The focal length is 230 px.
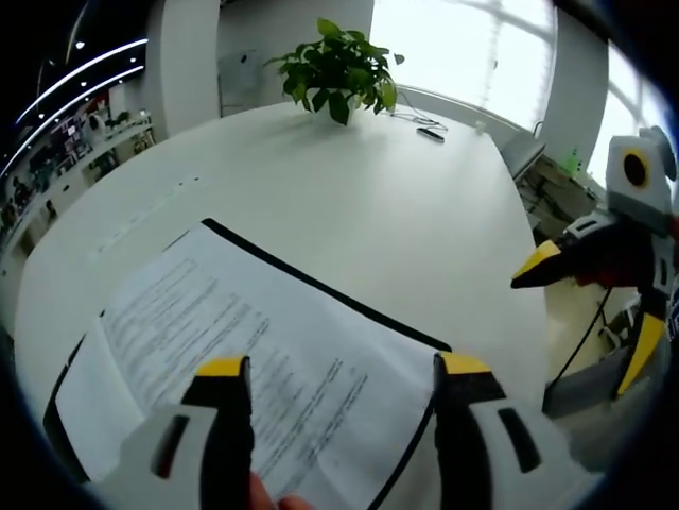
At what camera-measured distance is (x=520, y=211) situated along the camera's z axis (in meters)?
0.36

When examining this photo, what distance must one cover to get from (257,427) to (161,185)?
46.2cm

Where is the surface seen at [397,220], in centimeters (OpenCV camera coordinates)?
(7.2, -4.5, 28.4)

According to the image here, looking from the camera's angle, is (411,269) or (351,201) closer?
(411,269)

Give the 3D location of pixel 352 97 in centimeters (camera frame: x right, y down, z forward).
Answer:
(3.0, -44.4, 51.7)

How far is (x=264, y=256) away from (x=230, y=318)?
0.08 m

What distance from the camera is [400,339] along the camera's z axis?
0.525 feet

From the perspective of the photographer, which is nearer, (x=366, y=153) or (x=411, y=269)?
(x=411, y=269)

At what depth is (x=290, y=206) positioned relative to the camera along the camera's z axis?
0.29m

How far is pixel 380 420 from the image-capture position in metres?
0.11

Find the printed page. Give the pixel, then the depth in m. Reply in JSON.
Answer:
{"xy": [234, 320], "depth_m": 0.160}

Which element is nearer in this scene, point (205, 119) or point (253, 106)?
point (205, 119)

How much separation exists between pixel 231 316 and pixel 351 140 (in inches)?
19.69

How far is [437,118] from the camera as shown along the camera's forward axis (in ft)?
3.75

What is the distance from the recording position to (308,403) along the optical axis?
0.398 ft

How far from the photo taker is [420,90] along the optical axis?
1.58 m

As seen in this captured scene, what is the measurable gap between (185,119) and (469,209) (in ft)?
9.18

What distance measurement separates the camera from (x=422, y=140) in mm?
605
